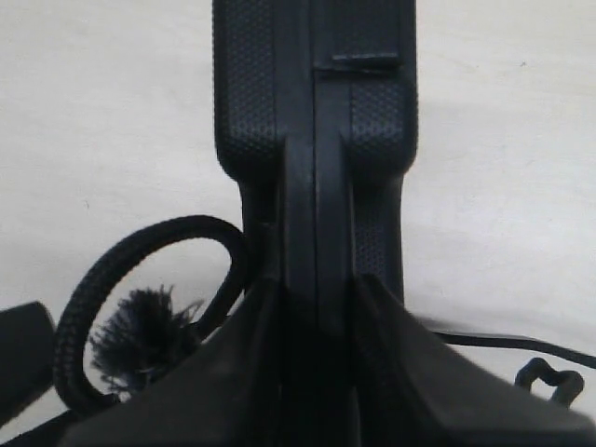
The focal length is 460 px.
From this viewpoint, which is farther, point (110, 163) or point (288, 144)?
point (110, 163)

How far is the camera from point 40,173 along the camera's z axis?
13.72 inches

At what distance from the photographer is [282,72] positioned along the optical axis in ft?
0.375

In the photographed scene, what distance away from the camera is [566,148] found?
0.316m

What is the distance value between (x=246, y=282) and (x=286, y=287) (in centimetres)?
3.6

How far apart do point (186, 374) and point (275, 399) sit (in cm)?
3.7

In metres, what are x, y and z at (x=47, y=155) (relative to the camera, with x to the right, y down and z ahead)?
(-0.187, -0.038, 0.349)

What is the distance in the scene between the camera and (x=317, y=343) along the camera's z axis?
109 millimetres

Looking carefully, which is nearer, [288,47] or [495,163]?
[288,47]

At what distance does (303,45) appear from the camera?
0.375ft

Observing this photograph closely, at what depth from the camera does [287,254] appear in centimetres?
11.1

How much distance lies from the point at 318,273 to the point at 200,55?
10.84 inches

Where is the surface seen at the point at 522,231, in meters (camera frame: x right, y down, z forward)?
(0.154, 0.018, 0.316)

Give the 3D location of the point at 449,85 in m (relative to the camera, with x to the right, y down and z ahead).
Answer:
(0.107, -0.084, 0.325)

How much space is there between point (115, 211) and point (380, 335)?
296mm

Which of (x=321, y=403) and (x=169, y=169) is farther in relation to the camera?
(x=169, y=169)

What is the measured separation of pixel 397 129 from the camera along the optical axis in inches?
4.40

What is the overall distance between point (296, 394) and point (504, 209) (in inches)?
10.11

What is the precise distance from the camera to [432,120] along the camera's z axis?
32.5 centimetres

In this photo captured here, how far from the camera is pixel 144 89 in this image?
0.345m

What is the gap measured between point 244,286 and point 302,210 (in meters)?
0.046
